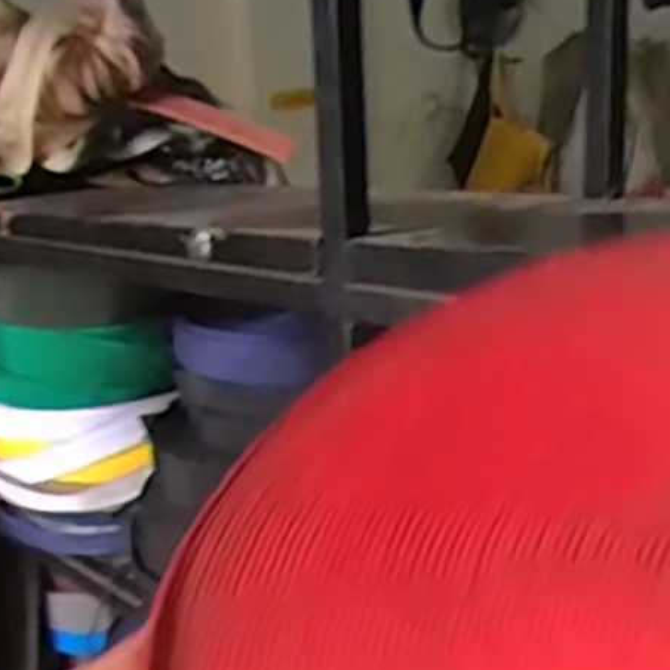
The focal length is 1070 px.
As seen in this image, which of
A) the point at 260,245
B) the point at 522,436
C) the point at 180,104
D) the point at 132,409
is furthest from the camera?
the point at 180,104

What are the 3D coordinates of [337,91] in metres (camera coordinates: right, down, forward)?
(0.001, -0.117, 0.525)

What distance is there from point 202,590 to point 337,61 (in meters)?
0.342

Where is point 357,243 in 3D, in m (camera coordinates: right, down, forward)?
(0.011, -0.045, 0.536)

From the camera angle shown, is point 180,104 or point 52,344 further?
point 180,104

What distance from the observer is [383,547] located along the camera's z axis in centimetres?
23.9

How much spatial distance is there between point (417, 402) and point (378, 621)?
0.075 m

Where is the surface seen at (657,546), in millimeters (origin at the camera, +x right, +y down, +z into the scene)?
(68, 45, 229)

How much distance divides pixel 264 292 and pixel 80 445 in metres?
0.250

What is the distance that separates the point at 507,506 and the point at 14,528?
675 millimetres

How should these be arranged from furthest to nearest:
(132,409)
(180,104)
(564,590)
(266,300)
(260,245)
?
(180,104) > (132,409) > (266,300) > (260,245) > (564,590)

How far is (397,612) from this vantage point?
22.4 cm

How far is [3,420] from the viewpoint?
882 millimetres

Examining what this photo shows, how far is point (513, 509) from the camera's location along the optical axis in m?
0.244

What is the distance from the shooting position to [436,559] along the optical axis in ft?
0.765

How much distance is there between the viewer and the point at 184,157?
101.7 centimetres

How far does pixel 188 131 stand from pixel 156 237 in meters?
0.343

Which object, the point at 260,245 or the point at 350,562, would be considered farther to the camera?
the point at 260,245

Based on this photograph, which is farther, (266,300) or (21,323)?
(21,323)

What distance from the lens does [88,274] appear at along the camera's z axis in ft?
2.930

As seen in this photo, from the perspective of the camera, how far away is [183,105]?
995mm

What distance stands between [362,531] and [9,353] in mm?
693

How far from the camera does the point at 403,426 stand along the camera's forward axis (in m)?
0.275
